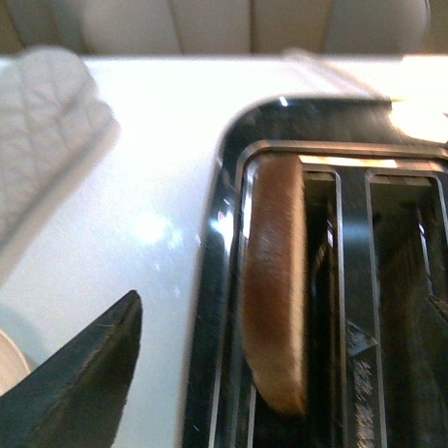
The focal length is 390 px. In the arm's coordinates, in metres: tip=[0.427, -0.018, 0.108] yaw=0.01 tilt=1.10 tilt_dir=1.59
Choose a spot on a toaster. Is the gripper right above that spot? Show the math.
Toaster: at (355, 139)
Going straight down, the gripper lands at: (273, 343)
Offset right in the picture ≈ 0.048 m
Offset up in the picture ≈ 0.116 m
Picture right, in the arm's axes = (cos(yaw), sin(yaw)) = (cos(0.01), sin(0.01)) = (1.000, 0.010)
Picture up, in the arm's axes = (-sin(yaw), cos(yaw)) = (-0.010, 1.000)
Move = offset right × picture right + offset up × picture up = 0.048 × (1.000, 0.010) + 0.116 × (-0.010, 1.000) = (0.047, 0.116) m
Target = tip + move = (0.427, -0.018) + (0.047, 0.116) = (0.474, 0.098) m
Length of the move = √(0.047² + 0.116²) = 0.125 m
Lined up (within 0.02 m)? 0.125 ≥ 0.02, so no
